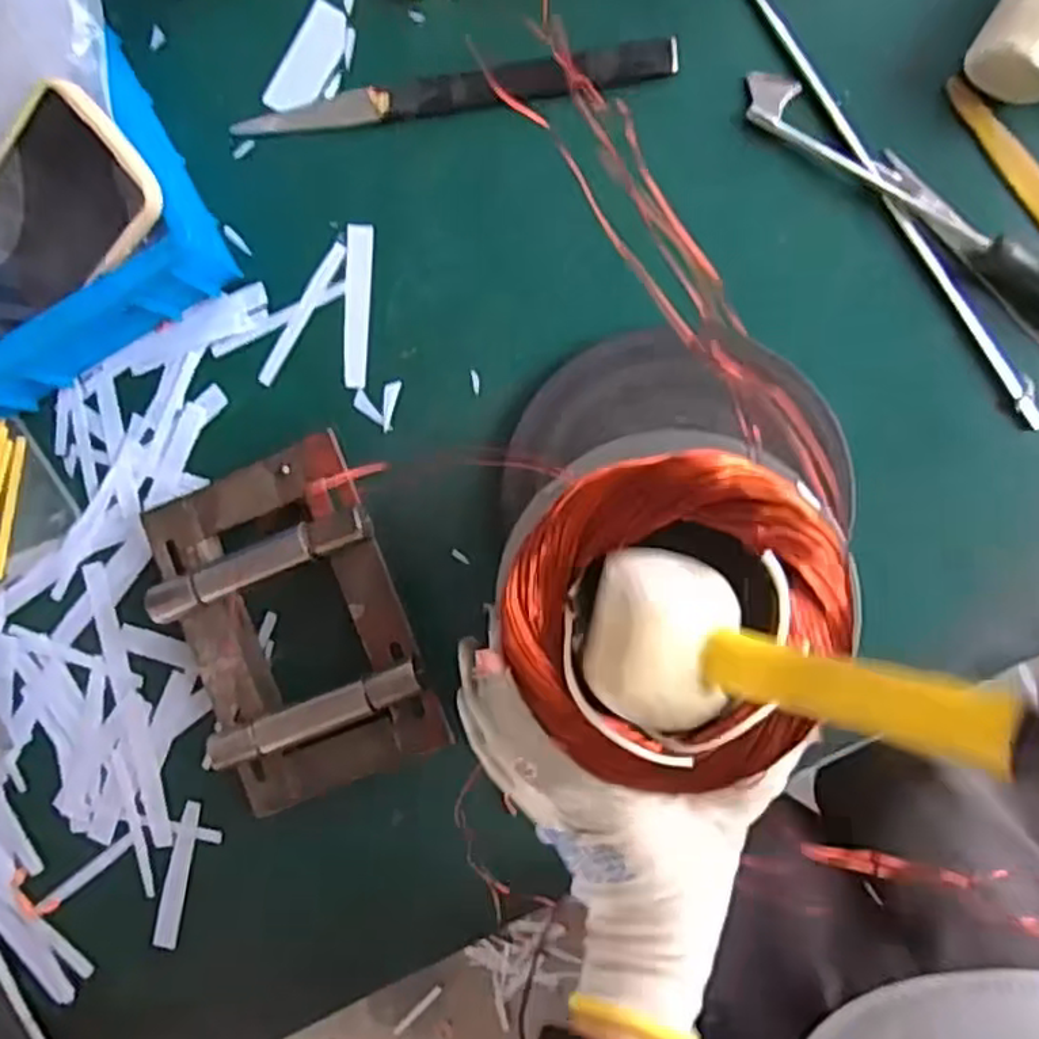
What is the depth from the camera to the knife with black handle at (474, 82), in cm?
50.0
